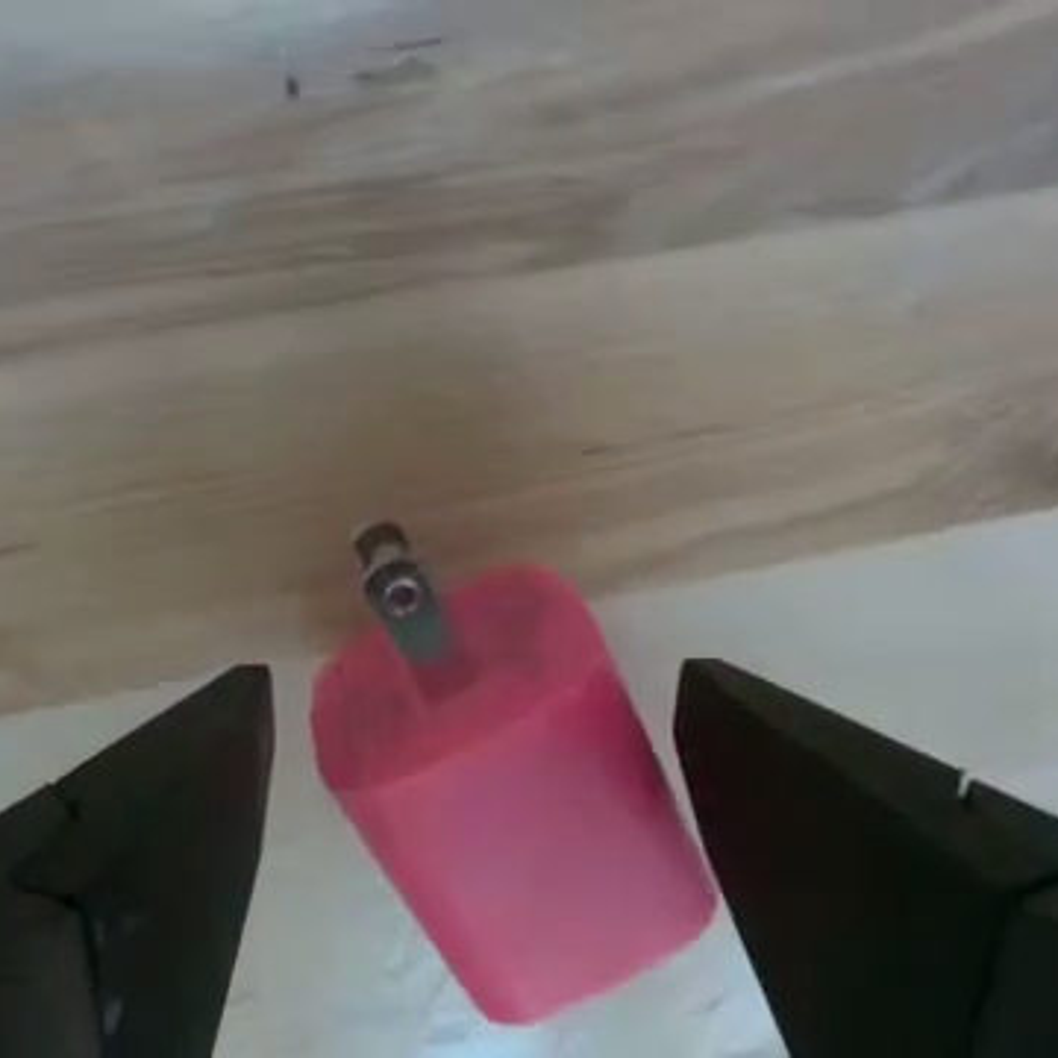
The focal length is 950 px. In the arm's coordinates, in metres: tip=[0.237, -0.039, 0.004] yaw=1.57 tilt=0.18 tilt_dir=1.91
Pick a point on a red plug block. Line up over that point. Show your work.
Red plug block: at (489, 765)
Spot straight below the gripper: (488, 703)
Offset right in the picture ≈ -0.003 m
Offset up in the picture ≈ 0.000 m
Picture right, in the arm's axes = (cos(yaw), sin(yaw)) = (cos(1.57), sin(1.57)) = (0.001, 1.000)
Picture up, in the arm's axes = (-sin(yaw), cos(yaw)) = (-1.000, 0.001)
Move = offset right · picture right + offset up · picture up = -0.003 · (0.001, 1.000) + 0.000 · (-1.000, 0.001) = (0.000, -0.003) m
Goal = tip + move = (0.237, -0.039) + (0.000, -0.003) = (0.237, -0.042) m
Length of the move = √(0.000² + (-0.003)²) = 0.003 m
Lined up before moving (within 0.02 m)? 0.003 < 0.02, so yes
